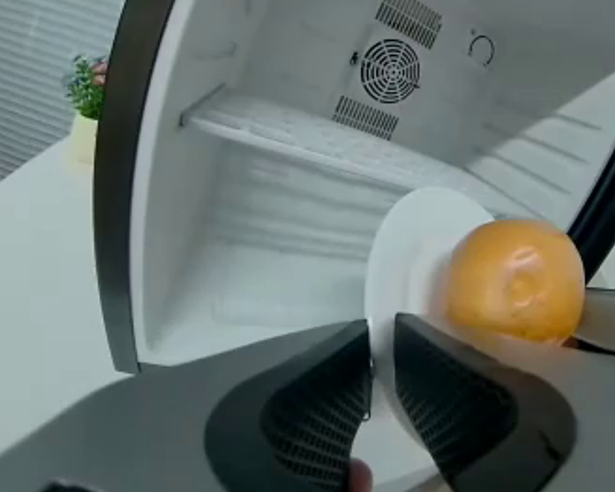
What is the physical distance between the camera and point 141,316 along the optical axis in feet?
0.62

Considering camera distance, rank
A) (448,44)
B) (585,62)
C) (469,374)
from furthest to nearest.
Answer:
(448,44)
(585,62)
(469,374)

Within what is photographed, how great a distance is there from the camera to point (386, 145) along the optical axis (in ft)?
1.00

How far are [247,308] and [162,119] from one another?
194 mm

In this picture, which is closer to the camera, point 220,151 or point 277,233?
point 220,151

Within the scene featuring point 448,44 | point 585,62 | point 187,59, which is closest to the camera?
point 187,59

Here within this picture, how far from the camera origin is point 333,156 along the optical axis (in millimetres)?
182

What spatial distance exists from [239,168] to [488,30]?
0.39 meters

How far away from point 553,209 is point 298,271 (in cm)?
30.4

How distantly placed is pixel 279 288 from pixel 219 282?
61 millimetres

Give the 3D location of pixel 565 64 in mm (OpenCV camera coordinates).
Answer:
(301, -208, 199)

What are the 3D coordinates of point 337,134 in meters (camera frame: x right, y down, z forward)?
(0.026, -0.107, 0.259)

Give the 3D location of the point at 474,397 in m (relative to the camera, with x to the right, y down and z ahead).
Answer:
(0.042, 0.044, 0.067)

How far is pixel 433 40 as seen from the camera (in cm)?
26.9

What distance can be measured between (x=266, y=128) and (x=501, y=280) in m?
0.17

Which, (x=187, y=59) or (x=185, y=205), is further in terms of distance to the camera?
(x=185, y=205)

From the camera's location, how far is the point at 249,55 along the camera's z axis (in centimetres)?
26.7

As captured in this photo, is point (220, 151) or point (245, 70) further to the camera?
point (220, 151)

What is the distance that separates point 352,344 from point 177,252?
0.20 metres

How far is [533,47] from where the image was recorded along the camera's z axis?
23.6cm

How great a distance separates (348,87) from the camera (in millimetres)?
301

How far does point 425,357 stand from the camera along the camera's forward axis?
0.09 m

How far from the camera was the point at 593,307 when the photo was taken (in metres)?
0.11
